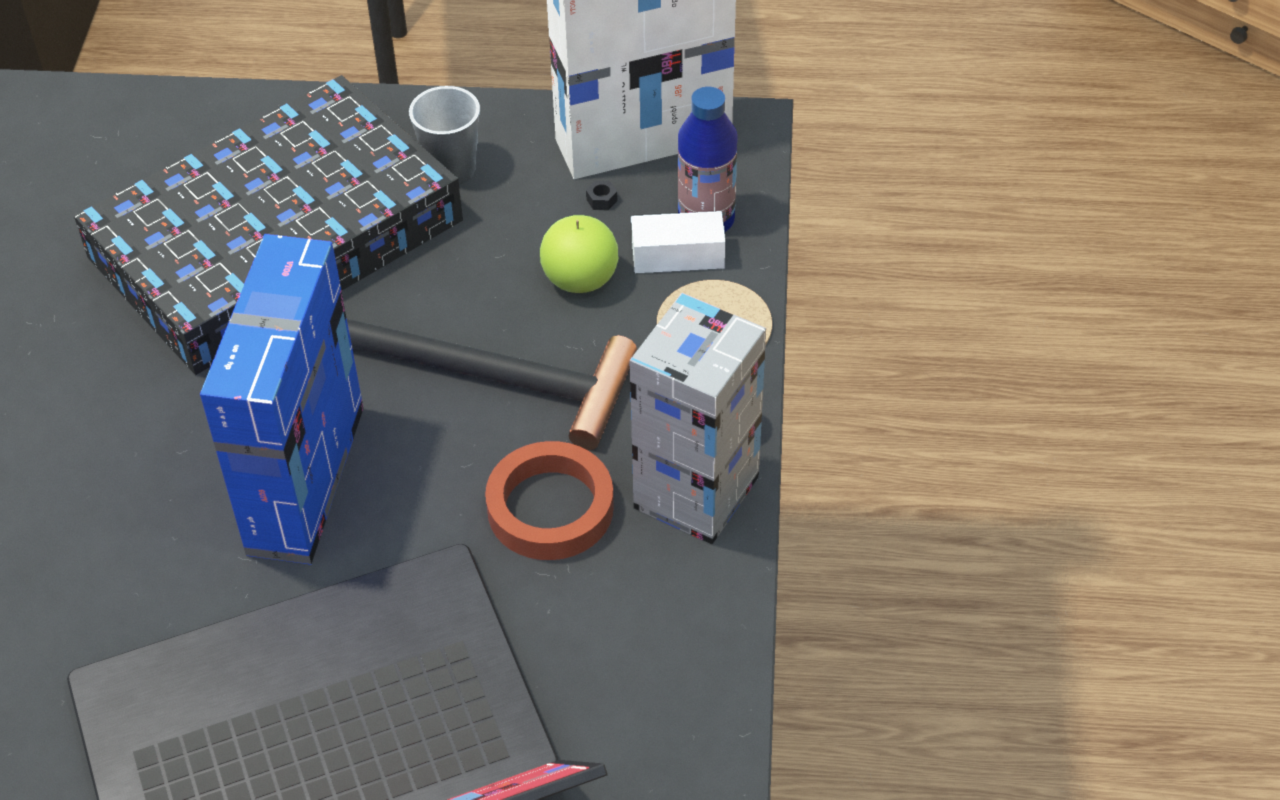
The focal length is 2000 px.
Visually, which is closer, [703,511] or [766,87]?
[703,511]

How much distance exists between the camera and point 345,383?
1675mm

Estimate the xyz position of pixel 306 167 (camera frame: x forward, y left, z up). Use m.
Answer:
(1.857, 0.309, 0.215)

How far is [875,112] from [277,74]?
0.968 m

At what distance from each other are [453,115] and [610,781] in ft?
2.322

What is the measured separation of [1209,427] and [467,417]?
54.64 inches

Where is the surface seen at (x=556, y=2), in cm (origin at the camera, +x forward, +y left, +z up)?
(178.8, 7.4, 35.4)

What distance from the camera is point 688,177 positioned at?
1.821 metres

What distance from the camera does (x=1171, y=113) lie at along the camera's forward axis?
316.8cm

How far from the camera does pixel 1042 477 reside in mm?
2712

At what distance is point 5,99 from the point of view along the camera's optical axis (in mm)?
2007

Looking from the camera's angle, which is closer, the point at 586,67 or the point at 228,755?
the point at 228,755

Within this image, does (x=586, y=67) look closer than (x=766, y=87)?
Yes

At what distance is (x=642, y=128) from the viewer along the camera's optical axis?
190.1 cm

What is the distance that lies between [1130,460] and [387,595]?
1422 mm

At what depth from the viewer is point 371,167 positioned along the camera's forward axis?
6.089 ft

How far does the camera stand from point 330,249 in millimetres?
1582
